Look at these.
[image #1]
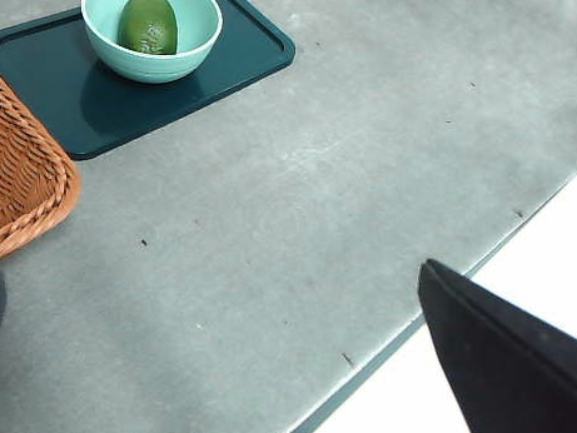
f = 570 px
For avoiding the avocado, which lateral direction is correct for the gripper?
Right
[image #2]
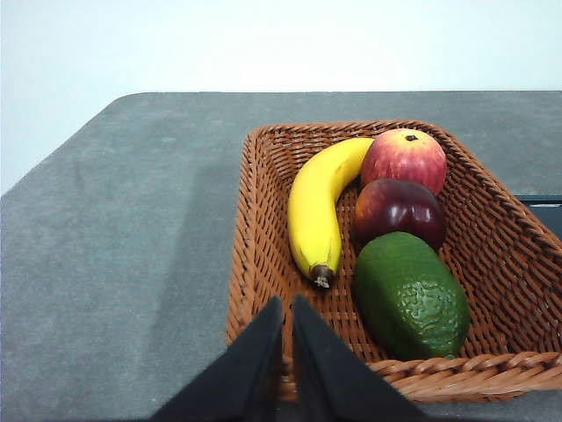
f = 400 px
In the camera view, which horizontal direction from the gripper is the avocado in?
Right
